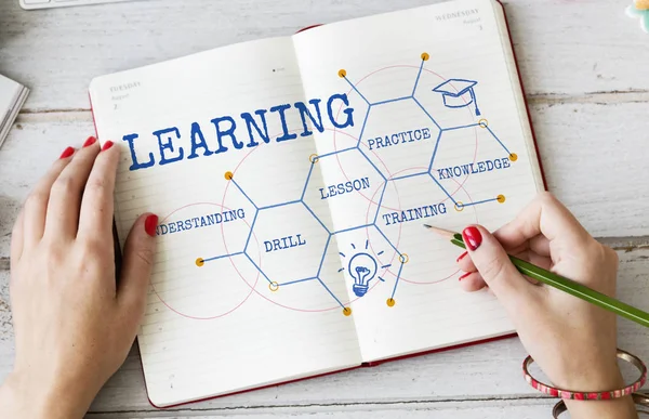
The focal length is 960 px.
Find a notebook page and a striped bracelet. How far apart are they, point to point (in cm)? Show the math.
Notebook page: at (227, 223), depth: about 59.3 cm
Striped bracelet: at (588, 394), depth: about 54.6 cm
Difference across the image: about 23.2 cm
Depth difference = 59.3 - 54.6 = 4.7 cm
Distance = sqrt(difference across the image^2 + depth difference^2) = sqrt(23.2^2 + 4.7^2) = 23.7 cm
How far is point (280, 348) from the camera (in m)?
0.584
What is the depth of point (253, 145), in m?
0.593
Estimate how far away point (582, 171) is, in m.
0.609
